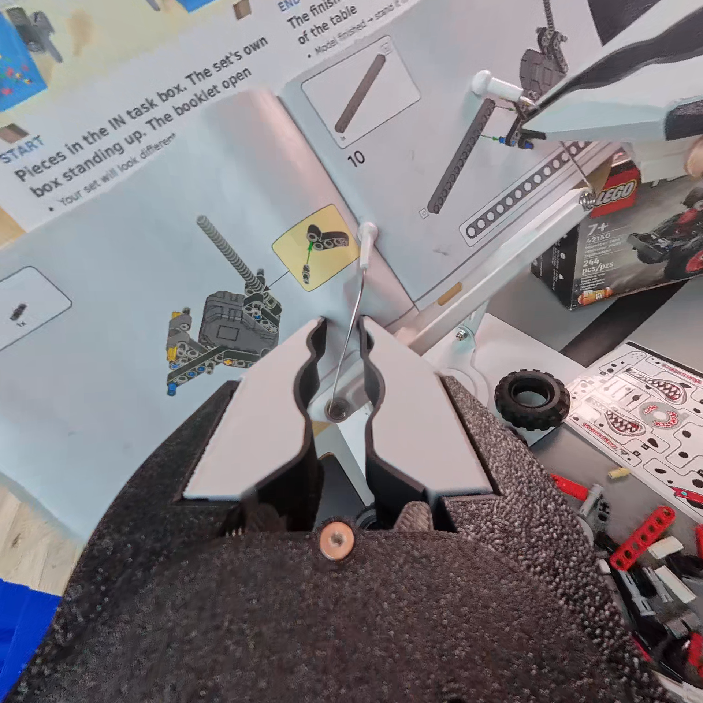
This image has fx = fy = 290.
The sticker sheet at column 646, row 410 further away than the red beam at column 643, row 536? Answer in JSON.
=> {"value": true}
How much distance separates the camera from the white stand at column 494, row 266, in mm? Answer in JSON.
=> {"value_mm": 164}
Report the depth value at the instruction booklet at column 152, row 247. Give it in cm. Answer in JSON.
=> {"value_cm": 13.0}
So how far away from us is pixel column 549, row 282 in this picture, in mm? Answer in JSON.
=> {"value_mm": 338}
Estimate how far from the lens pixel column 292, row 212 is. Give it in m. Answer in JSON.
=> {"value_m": 0.143}
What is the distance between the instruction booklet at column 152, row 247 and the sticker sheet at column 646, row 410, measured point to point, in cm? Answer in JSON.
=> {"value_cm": 35.2}
